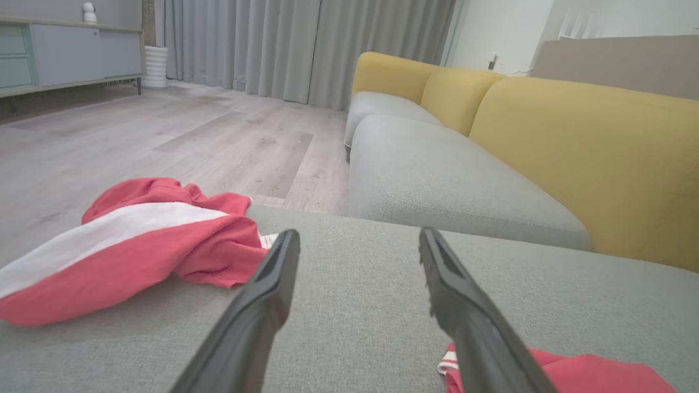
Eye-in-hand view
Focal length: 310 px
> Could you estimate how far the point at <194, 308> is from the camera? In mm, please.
268
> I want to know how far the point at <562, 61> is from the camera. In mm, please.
1513
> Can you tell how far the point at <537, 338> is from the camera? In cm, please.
28.9
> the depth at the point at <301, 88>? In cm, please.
364.3
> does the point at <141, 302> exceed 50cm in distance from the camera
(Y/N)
N
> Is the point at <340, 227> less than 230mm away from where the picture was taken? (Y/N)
N
